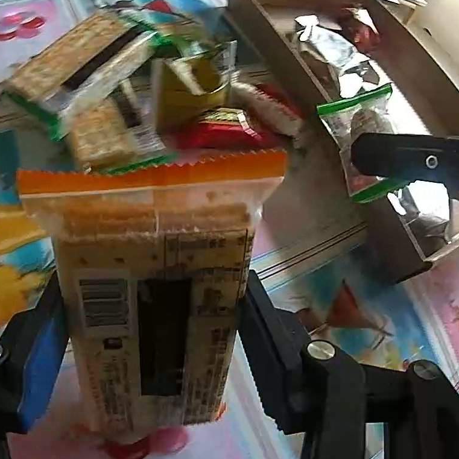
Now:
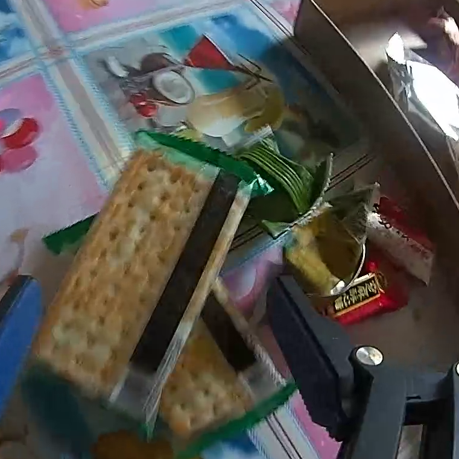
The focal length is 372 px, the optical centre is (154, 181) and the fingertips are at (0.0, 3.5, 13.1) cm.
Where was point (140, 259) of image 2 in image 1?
[83, 49]
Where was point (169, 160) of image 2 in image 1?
[111, 17]
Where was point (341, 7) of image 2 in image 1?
out of view
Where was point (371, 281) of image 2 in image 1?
[235, 114]
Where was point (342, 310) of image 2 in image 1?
[210, 121]
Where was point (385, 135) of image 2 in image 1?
[277, 61]
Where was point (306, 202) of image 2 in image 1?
[189, 53]
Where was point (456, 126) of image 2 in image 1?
[339, 60]
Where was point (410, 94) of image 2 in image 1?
[304, 40]
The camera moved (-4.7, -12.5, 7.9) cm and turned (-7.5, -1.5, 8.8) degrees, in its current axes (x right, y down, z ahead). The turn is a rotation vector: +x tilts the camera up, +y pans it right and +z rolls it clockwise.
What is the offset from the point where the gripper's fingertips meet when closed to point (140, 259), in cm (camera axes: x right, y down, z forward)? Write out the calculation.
Same point in image 1: (83, 49)
Lens distortion: small
Corrected for the turn = (83, 49) rotated by (7.5, 1.5, -8.8) degrees = (65, 5)
Shift in y = 5 - 259 = -254 px
Pixels from centre = 5 - 181 = -176 px
Depth = (focal length * move down - pixels from centre * move ahead) / shift = (372 * (-12.5) - (-176) * 7.9) / (-254) = (-4650 - (-1390.4)) / (-254) = -3259.6 / (-254) = 12.8 cm
Right of the camera = (x - centre x) * depth / focal length = (140 - 154) * 12.8 / 372 = -0.5 cm
Down from the camera = (y - centre y) * depth / focal length = (259 - 181) * 12.8 / 372 = 2.7 cm
Offset = (right, down, depth) - fingertips = (-0.5, 2.7, 12.8) - (0.0, 3.5, 13.1) = (-0.5, -0.8, -0.3) cm
Between the fingers? yes
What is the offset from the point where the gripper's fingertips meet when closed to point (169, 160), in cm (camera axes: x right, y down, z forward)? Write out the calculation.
Same point in image 1: (111, 17)
Lens distortion: too large to triangulate
Depth: about 13.8 cm
Right of the camera = (x - centre x) * depth / focal length = (169 - 154) * 13.8 / 372 = 0.6 cm
Down from the camera = (y - centre y) * depth / focal length = (160 - 181) * 13.8 / 372 = -0.8 cm
Offset = (right, down, depth) - fingertips = (0.6, -0.8, 13.8) - (0.0, 3.5, 13.1) = (0.6, -4.3, 0.7) cm
Between the fingers? no
